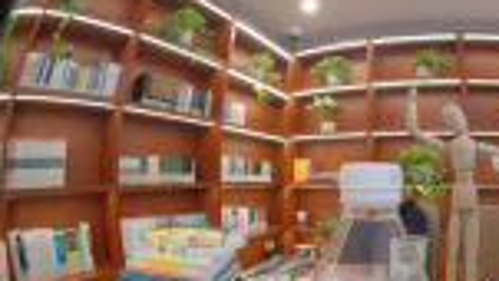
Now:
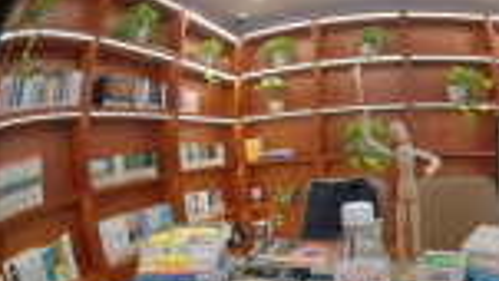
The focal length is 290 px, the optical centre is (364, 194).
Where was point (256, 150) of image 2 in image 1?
[304, 171]
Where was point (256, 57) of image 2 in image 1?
[309, 77]
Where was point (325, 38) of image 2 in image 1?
[380, 59]
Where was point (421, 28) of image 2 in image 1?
[478, 51]
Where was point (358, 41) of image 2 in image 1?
[414, 63]
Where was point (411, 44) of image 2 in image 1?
[468, 68]
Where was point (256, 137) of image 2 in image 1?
[305, 157]
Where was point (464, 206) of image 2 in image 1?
out of view
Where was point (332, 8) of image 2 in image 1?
[387, 28]
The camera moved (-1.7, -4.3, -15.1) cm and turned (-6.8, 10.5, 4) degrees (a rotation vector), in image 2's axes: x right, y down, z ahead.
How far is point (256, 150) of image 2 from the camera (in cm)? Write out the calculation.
Same point in image 1: (304, 171)
Lens distortion: too large to triangulate
Estimated depth ≈ 250.5 cm
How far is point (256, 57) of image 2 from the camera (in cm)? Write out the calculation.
Same point in image 1: (309, 77)
Lens distortion: too large to triangulate
Estimated depth ≈ 245.4 cm
